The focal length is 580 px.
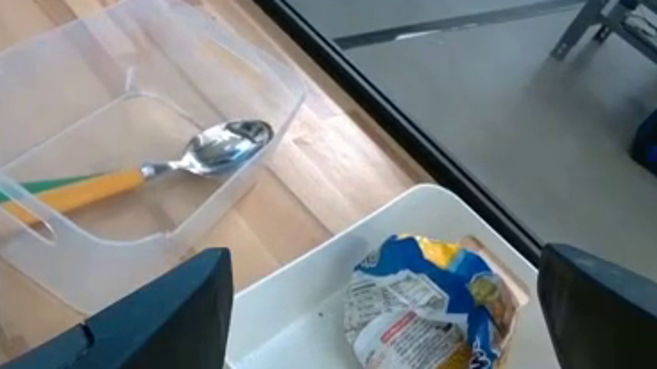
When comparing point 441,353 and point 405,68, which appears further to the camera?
point 405,68

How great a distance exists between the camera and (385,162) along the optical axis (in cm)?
51.1

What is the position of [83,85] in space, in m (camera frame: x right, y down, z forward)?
(-0.170, -0.069, 0.407)

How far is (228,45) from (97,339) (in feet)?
1.403

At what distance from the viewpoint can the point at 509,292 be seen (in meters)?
0.307

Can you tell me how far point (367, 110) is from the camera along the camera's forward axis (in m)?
0.553

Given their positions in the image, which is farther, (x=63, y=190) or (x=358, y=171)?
(x=358, y=171)

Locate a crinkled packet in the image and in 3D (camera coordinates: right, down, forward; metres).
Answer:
(426, 328), at (0.053, 0.077, 0.311)

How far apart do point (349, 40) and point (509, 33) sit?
3.455ft

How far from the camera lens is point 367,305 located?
0.322m

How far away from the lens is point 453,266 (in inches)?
12.06

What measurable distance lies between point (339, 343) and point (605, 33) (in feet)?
11.051

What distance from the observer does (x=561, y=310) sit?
3.83 inches

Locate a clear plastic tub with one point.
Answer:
[113, 167]

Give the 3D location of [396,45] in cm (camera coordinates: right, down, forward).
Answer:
(29.0, -58.8, 245.8)

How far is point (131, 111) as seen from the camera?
17.51 inches

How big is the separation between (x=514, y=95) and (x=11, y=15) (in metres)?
2.327

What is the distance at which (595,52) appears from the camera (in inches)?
123.89

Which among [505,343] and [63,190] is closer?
[505,343]
